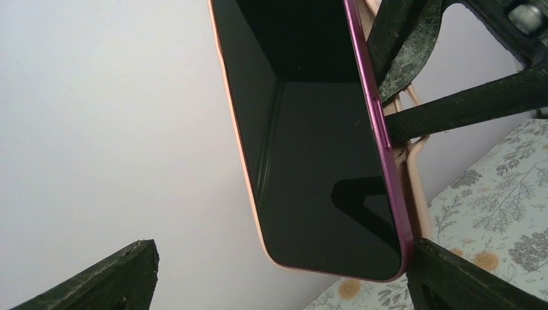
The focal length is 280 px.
How far do I shift left or right to line up with the phone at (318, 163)? Reply in plain English. Answer: Centering the tool tip on the phone calls for a sideways translation of 0.014 m to the right.
Distance the end effector must still advance to draw even with the phone? Reply in plain English. Answer: The approach depth from the fingertips to the phone is about 0.024 m.
